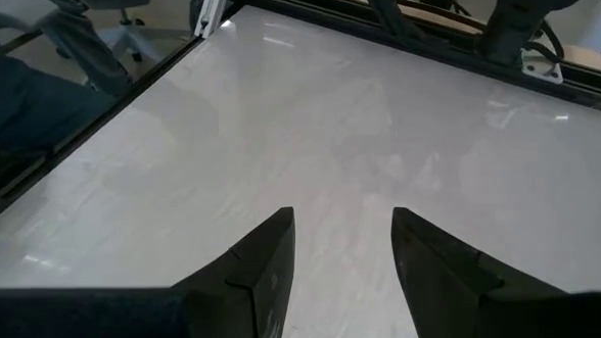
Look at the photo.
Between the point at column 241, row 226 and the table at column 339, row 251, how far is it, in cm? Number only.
8.0

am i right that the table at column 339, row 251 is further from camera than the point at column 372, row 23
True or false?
false

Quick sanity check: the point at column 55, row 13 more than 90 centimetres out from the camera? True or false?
false

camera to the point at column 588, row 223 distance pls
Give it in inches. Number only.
11.7

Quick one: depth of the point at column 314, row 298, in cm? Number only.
23.5

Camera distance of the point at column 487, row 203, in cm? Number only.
30.3

